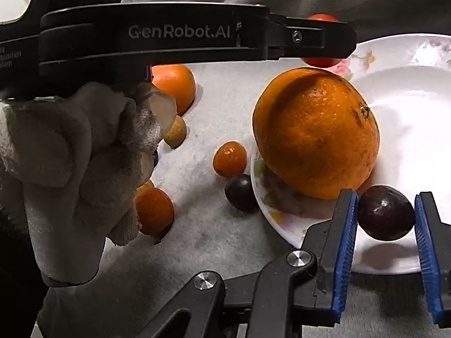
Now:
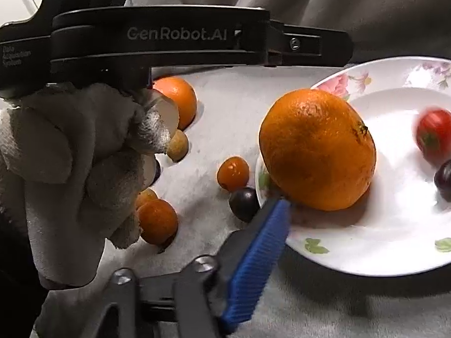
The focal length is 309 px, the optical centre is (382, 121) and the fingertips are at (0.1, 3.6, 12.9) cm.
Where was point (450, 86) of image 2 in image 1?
out of view
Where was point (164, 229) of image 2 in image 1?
[160, 220]
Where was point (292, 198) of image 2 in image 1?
[288, 186]
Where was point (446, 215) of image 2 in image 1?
out of view
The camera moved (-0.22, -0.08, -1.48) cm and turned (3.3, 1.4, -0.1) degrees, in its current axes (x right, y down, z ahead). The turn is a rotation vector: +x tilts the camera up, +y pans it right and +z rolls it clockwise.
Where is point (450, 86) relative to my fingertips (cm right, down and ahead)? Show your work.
In image 1: out of view, so can't triangulate
Depth ≈ 23.4 cm
Right of the camera ≈ 5.3 cm
Down from the camera ≈ -2.8 cm
Offset = (right, down, depth) − fingertips = (5.3, -2.8, 23.4) − (0.1, 3.6, 12.9) = (5.2, -6.4, 10.5) cm
Is that point where the fingertips would close? no
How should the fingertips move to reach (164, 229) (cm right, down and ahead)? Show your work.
In image 1: (160, 220)
Lens distortion: too large to triangulate
Depth ≈ 17.4 cm
Right of the camera ≈ -16.0 cm
Down from the camera ≈ 7.9 cm
Offset = (right, down, depth) − fingertips = (-16.0, 7.9, 17.4) − (0.1, 3.6, 12.9) = (-16.1, 4.3, 4.5) cm
Is that point where the fingertips would close? no
